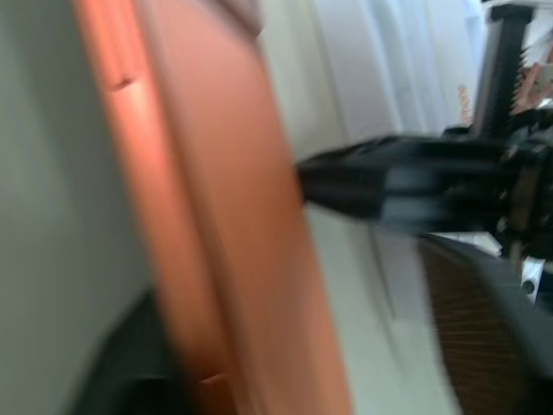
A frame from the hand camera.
Determine whether the point at x=376, y=250 or the point at x=51, y=239 is closer to the camera. Reply in plain English. -> The closer one is the point at x=51, y=239.
The point at x=389, y=97: how much farther than the point at x=439, y=319 (metres)? Reply in plain English. -> Something like 0.148 m.
How far is it from the point at x=78, y=218 over to the point at x=13, y=87 (metres)? Reply in plain English. -> roughly 0.028 m
Camera-to-point at x=347, y=201 range (metres)? Reply in plain English. -> Its depth is about 0.134 m.
Estimate depth: the point at x=78, y=218. (in metres) Reply in plain English. -> Close to 0.086 m.
0.059 m — is the point at x=13, y=87 closer than that to the camera? -> No.
Find the distance between the point at x=439, y=319 and the point at x=51, y=239. (in metres) Reply in plain English. -> About 0.079 m.
Give me the direct distance from the point at x=347, y=201 to the point at x=389, y=97. (in metres) Reply in plain English. -> 0.125 m or so.
